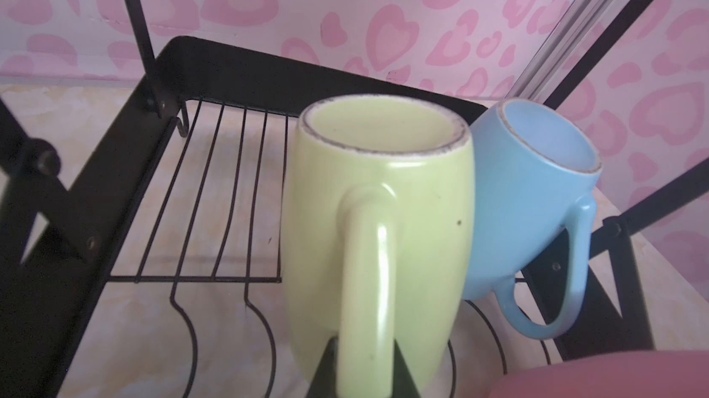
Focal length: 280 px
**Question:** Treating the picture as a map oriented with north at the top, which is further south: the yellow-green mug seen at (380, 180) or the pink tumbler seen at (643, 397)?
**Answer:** the pink tumbler

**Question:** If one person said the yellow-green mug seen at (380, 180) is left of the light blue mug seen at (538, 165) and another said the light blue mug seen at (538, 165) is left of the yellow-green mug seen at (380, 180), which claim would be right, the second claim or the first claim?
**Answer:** the first claim

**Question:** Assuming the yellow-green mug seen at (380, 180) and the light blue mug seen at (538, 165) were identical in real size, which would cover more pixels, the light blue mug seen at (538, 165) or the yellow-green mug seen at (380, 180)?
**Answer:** the yellow-green mug

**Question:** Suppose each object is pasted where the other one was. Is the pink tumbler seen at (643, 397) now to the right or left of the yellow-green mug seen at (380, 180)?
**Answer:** left

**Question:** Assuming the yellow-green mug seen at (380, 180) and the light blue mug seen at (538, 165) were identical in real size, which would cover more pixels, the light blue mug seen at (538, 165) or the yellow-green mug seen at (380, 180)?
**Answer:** the yellow-green mug

